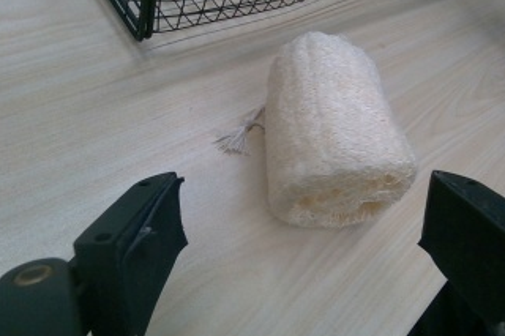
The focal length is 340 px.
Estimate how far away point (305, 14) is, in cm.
25.4
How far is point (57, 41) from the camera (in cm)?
17.0
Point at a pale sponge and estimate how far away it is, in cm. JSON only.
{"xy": [340, 156], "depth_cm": 13.0}
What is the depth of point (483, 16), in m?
0.38
